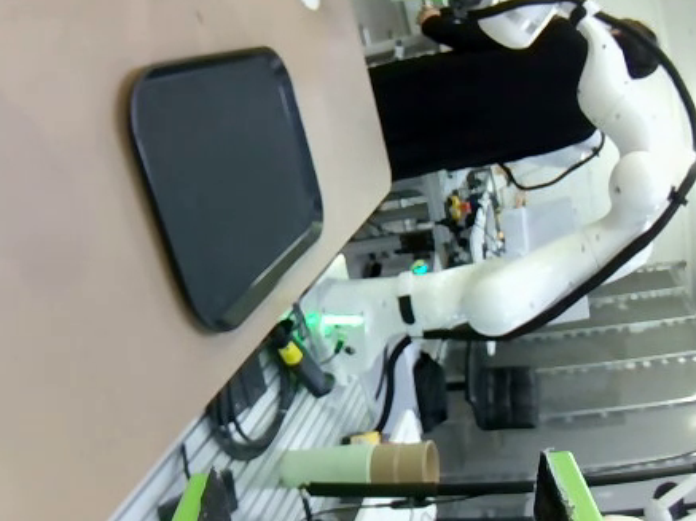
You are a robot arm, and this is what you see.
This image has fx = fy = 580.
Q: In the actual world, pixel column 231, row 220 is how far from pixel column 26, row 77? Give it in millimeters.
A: ~282 mm
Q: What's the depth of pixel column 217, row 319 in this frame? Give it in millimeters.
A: The camera is 552 mm from pixel column 217, row 319.
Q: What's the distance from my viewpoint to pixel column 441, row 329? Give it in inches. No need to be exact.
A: It's about 44 in away.
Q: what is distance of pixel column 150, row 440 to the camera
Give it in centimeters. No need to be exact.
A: The depth is 44 cm.
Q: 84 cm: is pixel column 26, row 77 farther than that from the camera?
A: Nope
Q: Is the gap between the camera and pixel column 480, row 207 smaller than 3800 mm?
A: Yep
